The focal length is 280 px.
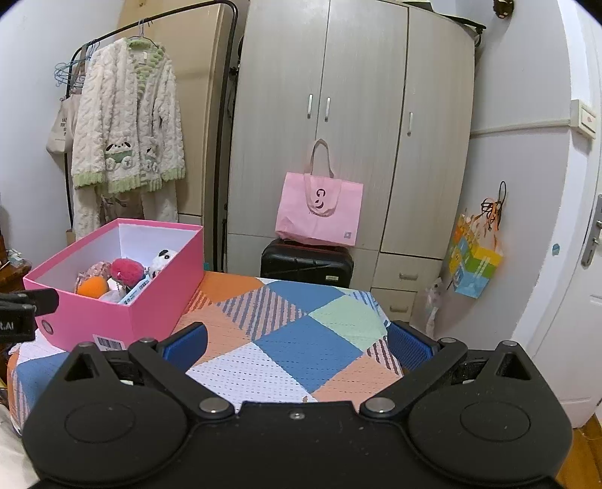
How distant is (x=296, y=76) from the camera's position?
3.168 ft

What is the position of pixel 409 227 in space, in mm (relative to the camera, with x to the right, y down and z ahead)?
(513, -150, 1194)

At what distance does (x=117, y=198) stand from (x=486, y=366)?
161.7 centimetres

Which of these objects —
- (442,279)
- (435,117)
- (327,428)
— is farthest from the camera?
(442,279)

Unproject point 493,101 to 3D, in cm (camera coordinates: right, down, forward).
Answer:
(82.8, -66.8, 81.2)

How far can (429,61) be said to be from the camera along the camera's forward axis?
2.908ft

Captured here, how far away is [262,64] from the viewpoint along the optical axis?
948 millimetres

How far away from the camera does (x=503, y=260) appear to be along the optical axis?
0.747 metres

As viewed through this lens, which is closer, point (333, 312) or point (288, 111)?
point (333, 312)

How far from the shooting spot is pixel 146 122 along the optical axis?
0.930m

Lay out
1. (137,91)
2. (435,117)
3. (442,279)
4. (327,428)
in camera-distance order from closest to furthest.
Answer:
1. (327,428)
2. (137,91)
3. (435,117)
4. (442,279)

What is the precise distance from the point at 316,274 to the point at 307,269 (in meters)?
0.036

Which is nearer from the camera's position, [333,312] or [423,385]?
[423,385]

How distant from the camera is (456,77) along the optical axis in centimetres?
89.9

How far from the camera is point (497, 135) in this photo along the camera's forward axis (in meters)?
0.816

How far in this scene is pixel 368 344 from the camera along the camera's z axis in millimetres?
411

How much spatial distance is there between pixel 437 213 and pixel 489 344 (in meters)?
0.647

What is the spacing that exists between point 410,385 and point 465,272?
0.934 m

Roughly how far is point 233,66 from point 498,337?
5.449 ft

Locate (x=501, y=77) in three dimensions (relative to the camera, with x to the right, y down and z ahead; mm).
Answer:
(833, -744, 716)

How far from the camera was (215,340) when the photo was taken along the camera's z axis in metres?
0.383

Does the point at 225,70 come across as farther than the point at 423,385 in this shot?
Yes

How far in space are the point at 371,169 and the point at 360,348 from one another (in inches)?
35.36
